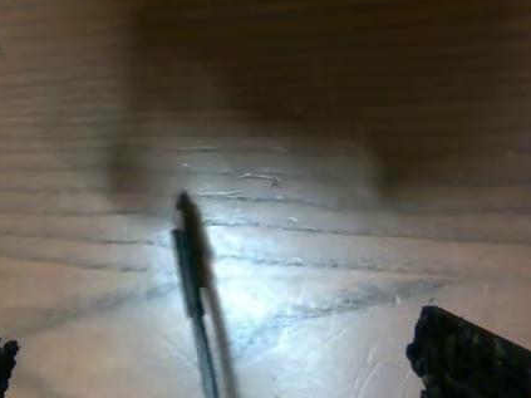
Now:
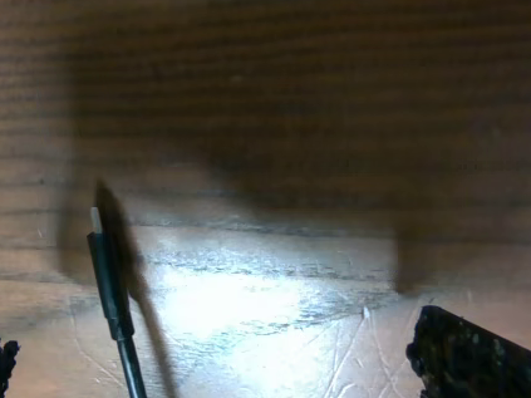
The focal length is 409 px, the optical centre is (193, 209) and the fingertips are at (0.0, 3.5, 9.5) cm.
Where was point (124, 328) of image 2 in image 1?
[196, 309]
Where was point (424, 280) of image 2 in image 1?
[448, 273]
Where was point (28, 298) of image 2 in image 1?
[110, 284]
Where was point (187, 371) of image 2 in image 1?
[243, 347]
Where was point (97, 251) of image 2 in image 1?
[180, 247]
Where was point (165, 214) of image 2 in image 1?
[233, 216]
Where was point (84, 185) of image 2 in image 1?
[167, 191]
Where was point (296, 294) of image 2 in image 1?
[338, 283]
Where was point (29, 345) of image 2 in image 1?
[106, 324]
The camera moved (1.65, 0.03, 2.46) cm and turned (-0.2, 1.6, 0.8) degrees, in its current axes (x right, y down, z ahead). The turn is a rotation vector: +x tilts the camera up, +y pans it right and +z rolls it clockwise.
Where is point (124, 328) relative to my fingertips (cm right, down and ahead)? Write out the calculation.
Match in image 1: (196, 309)
Lens distortion: small
Without the rotation = (196, 309) rotated by (0.2, -1.6, -0.8) degrees = (186, 308)
Parallax in x = 186 - 124 = 62 px
Pixels from centre = 186 - 193 = -7 px
Depth = (focal length * move right - pixels from centre * move ahead) / parallax = (409 * 1.65 - (-7) * 2.46) / 62 = (674.85 - (-17.22)) / 62 = 692.07 / 62 = 11.2 cm
Right of the camera = (x - centre x) * depth / focal length = (124 - 193) * 11.2 / 409 = -1.9 cm
Down from the camera = (y - centre y) * depth / focal length = (328 - 209) * 11.2 / 409 = 3.3 cm
From the fingertips = (right, down, depth) - fingertips = (-1.9, 3.3, 11.2) - (0.0, 3.5, 9.5) = (-1.9, -0.2, 1.7) cm
Between the fingers? no
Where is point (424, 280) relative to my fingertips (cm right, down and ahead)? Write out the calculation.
Match in image 1: (448, 273)
Lens distortion: small
Without the rotation = (448, 273) rotated by (0.2, -1.6, -0.8) degrees = (433, 267)
Parallax in y = 267 - 280 = -13 px
Pixels from centre = 267 - 209 = 58 px
Depth = (focal length * move down - pixels from centre * move ahead) / parallax = (409 * 0.03 - 58 * 2.46) / (-13) = (12.27 - 142.68) / (-13) = -130.41 / (-13) = 10.0 cm
Right of the camera = (x - centre x) * depth / focal length = (424 - 193) * 10.0 / 409 = 5.6 cm
Down from the camera = (y - centre y) * depth / focal length = (280 - 209) * 10.0 / 409 = 1.7 cm
From the fingertips = (right, down, depth) - fingertips = (5.6, 1.7, 10.0) - (0.0, 3.5, 9.5) = (5.6, -1.8, 0.5) cm
Between the fingers? no
